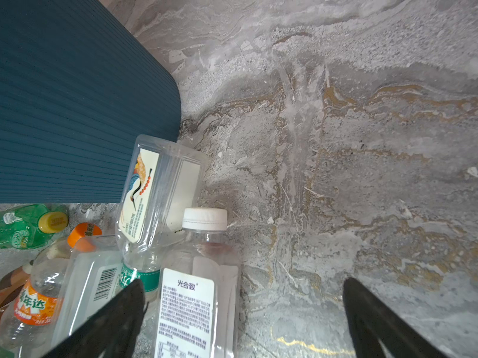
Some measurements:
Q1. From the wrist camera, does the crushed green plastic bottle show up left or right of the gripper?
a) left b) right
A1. a

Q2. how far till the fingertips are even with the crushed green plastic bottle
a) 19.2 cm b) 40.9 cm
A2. a

